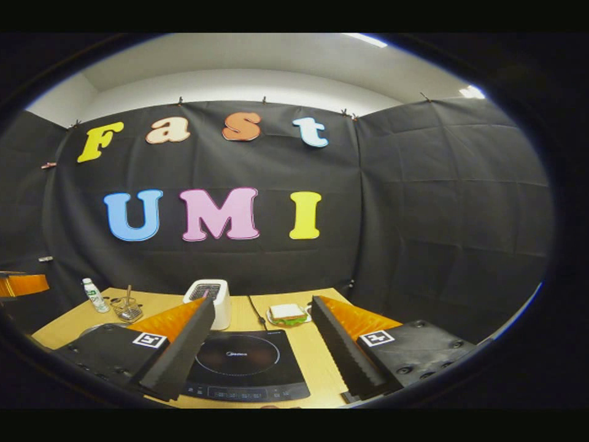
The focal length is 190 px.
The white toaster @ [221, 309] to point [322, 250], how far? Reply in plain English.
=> Measured in 3D, the distance from the white toaster @ [221, 309] to point [322, 250] is 0.590 m.
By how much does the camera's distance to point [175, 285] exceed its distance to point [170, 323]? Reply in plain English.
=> The depth of point [175, 285] minus the depth of point [170, 323] comes out to 0.591 m.
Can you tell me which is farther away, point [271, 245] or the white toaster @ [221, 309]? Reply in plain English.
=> Comparing the white toaster @ [221, 309] and point [271, 245], the more distant object is point [271, 245].
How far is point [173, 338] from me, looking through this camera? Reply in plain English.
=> Looking through the camera, point [173, 338] is about 0.060 m away.
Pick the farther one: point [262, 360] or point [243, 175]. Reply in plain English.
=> When point [262, 360] and point [243, 175] are compared by camera distance, the farther is point [243, 175].
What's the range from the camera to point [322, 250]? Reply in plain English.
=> From where the picture was taken, point [322, 250] is about 0.909 m away.
